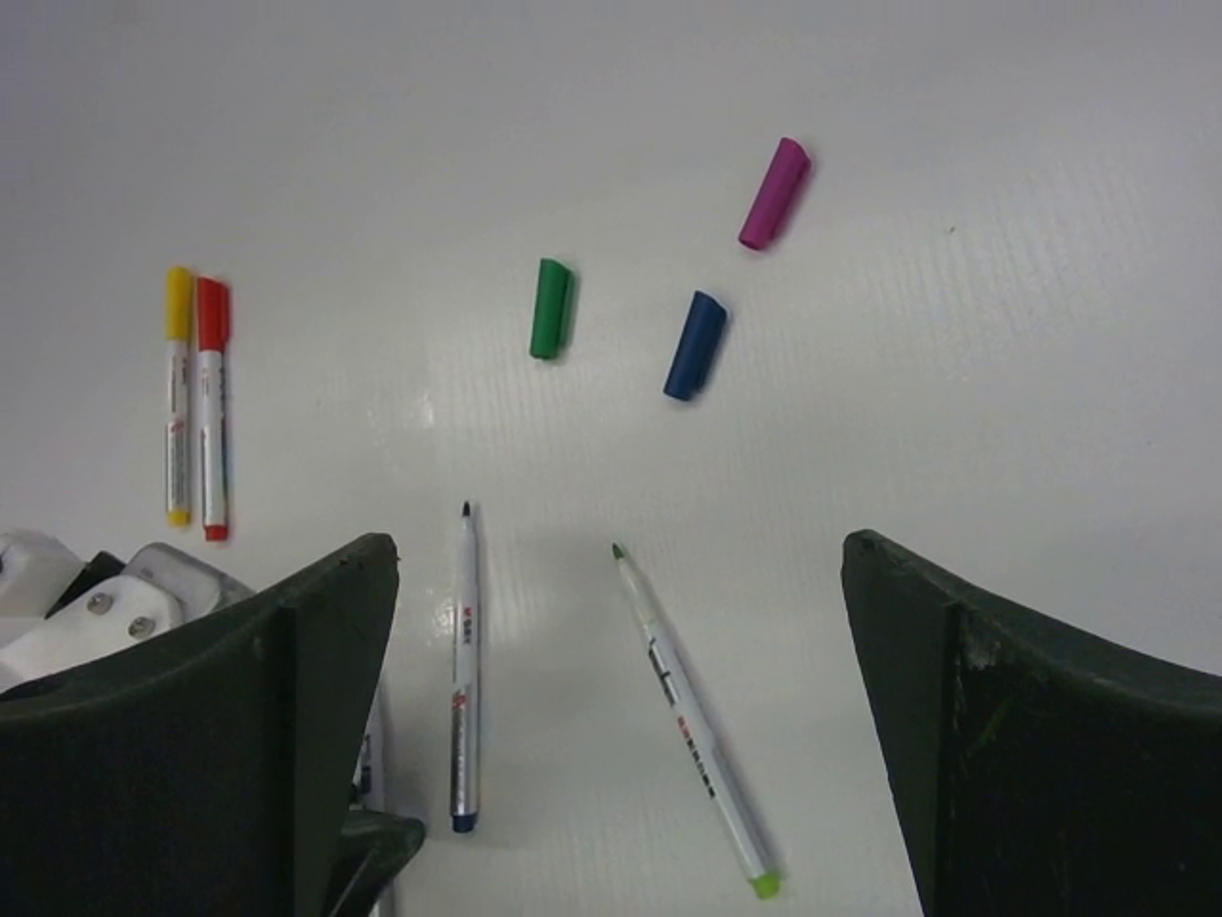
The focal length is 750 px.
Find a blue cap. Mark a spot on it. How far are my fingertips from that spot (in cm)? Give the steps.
Where the fingertips would meet: pixel (617, 548), depth ~ 15.0 cm
Blue cap: pixel (707, 316), depth ~ 28.8 cm
Ahead = object depth - fingertip depth = 28.8 - 15.0 = 13.8 cm
Right of the fingertips ~ 3.3 cm
Down from the fingertips ~ -7.4 cm
Straight-line distance = sqrt(ahead**2 + right**2 + down**2) = sqrt(13.8**2 + 3.3**2 + (-7.4)**2) = 16.0 cm
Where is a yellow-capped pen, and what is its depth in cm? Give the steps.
Position in the image: (180, 281)
Edge pixels: (175, 524), (180, 266)
Size in the image = sqrt((180 - 175)**2 + (524 - 266)**2) = 258 px
Physical size ~ 14.2 cm
Depth = focal length * physical size / size in the image = 750 * 14.2 / 258 = 41.3 cm
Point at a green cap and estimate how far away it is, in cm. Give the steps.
Position in the image: (554, 276)
Edge pixels: (545, 357), (557, 262)
Size in the image = sqrt((557 - 545)**2 + (357 - 262)**2) = 96 px
Physical size ~ 4.0 cm
Depth = focal length * physical size / size in the image = 750 * 4.0 / 96 = 31.2 cm
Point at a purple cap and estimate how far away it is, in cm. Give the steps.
Position in the image: (791, 163)
Edge pixels: (753, 249), (799, 144)
Size in the image = sqrt((799 - 753)**2 + (249 - 144)**2) = 115 px
Physical size ~ 4.3 cm
Depth = focal length * physical size / size in the image = 750 * 4.3 / 115 = 28.0 cm
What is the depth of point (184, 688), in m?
0.078
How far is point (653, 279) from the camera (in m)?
0.307
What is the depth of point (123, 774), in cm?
6.9
